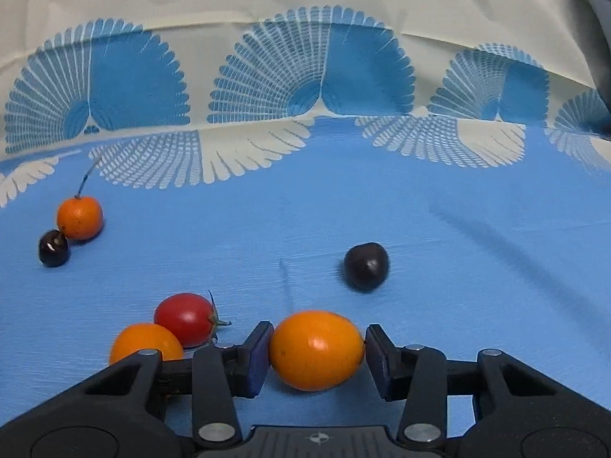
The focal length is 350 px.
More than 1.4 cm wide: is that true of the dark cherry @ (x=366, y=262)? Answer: Yes
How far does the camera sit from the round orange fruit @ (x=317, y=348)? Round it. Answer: 12 cm or so.
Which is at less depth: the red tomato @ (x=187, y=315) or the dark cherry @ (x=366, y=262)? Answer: Should be the red tomato.
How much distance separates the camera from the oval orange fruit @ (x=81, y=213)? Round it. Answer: Maybe 22 cm.
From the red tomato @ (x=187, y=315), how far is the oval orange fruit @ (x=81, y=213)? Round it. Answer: 14 cm
